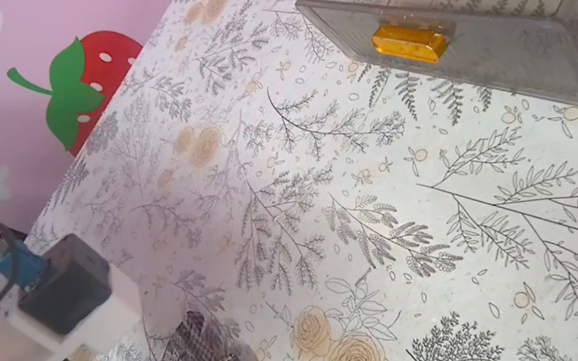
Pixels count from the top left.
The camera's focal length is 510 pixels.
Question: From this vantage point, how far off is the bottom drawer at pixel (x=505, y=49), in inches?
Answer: About 9.7 inches

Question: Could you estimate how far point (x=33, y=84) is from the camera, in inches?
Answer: About 26.7 inches

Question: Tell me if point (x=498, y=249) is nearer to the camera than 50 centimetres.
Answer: Yes

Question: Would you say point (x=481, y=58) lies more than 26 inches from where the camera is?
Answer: No

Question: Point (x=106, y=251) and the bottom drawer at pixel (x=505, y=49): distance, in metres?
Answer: About 0.413 metres

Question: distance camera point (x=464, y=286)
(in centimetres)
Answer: About 25.6 centimetres

